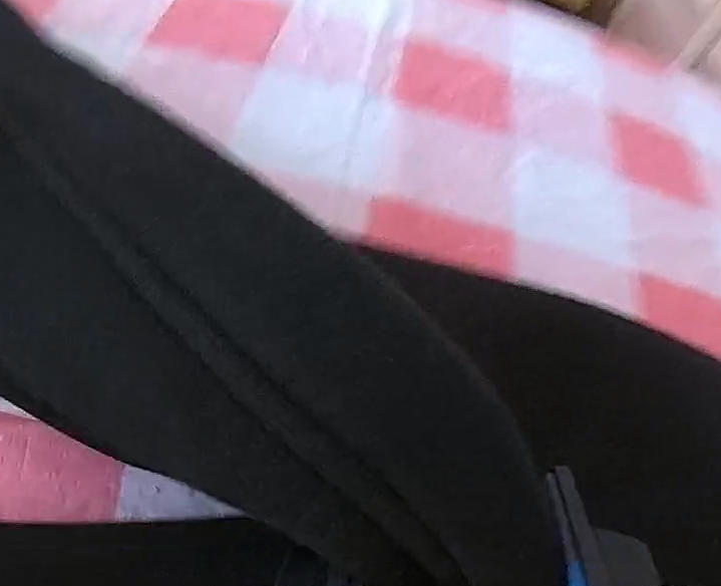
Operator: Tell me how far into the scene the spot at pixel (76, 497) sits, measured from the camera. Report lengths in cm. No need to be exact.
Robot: 14 centimeters
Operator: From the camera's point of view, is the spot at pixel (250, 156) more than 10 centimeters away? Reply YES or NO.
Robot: YES
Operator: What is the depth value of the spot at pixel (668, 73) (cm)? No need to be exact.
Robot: 35 centimeters
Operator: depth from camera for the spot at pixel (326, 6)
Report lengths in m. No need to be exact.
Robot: 0.28 meters
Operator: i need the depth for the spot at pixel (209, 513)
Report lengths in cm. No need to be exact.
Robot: 15 centimeters
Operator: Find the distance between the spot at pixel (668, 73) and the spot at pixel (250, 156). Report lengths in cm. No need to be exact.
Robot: 28 centimeters
